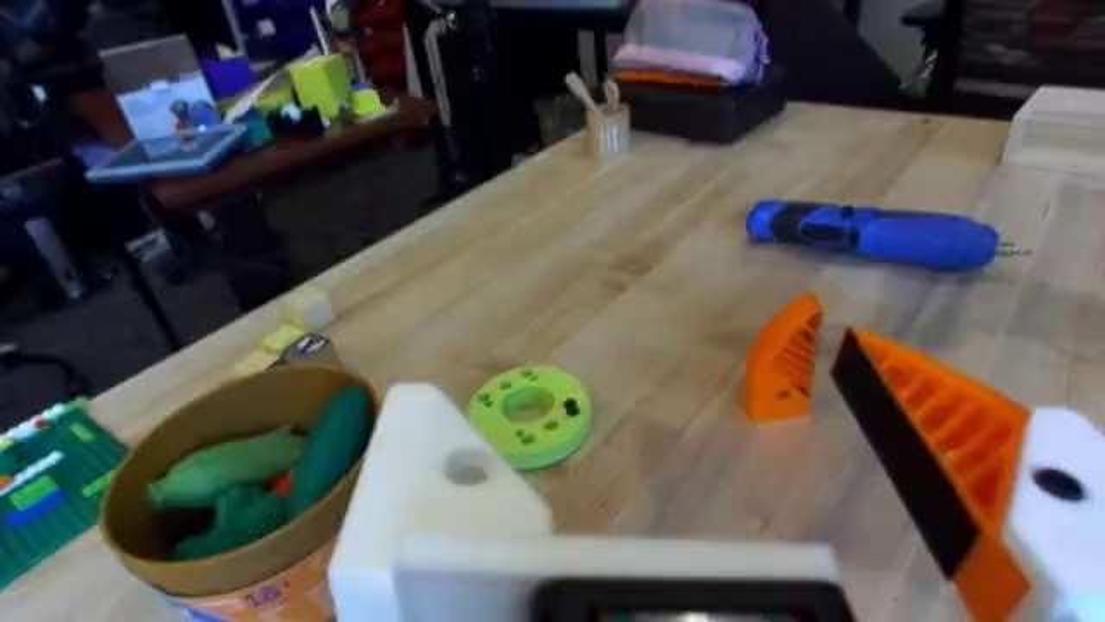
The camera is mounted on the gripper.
**Question:** How wide must the gripper open to fit around the blue screwdriver near x=872, y=234? Tell me briefly.
**Answer:** 47 millimetres, roughly.

**Question:** Camera-wise, the bucket near x=242, y=476 or the blue screwdriver near x=872, y=234, which is closer? Tell me briefly.
**Answer:** That's the bucket.

**Question:** Quick check: width of the small orange wedge near x=786, y=353? Tell me briefly.
**Answer:** Around 42 millimetres, I'd say.

**Question:** What distance is the small orange wedge near x=786, y=353 from the camera at? Tell me briefly.
**Answer:** 412 millimetres.

